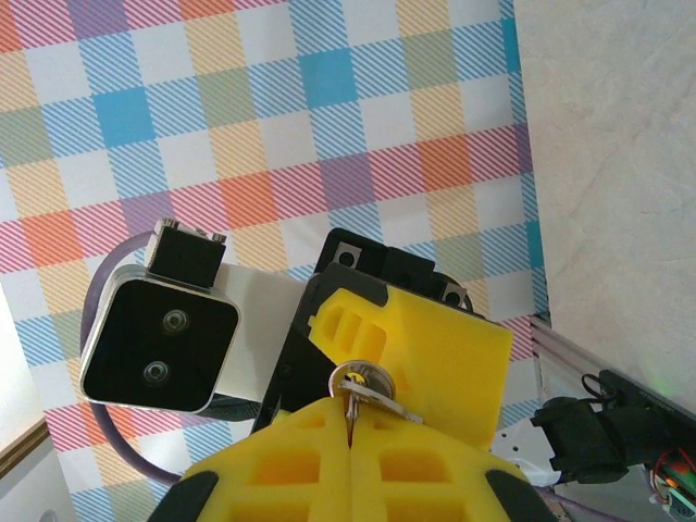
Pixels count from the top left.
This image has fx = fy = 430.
<question>Where along the depth axis is the spot at pixel x=642, y=494, counting from the camera? No need to be exact.</question>
<answer>22 inches, roughly.</answer>
<question>Where along the depth axis is the spot at pixel x=594, y=62, counting from the camera? No need to be exact.</question>
<answer>19 inches, roughly.</answer>
<question>Where along the depth axis is the spot at pixel x=253, y=255, counting from the camera? No need to be exact.</question>
<answer>30 inches, roughly.</answer>
<question>Where along the depth axis is the spot at pixel x=17, y=467, counting from the camera? No need to be exact.</question>
<answer>61 inches, roughly.</answer>
<question>Where along the depth axis is the spot at pixel x=654, y=377, counting from the camera? No need to be exact.</question>
<answer>19 inches, roughly.</answer>
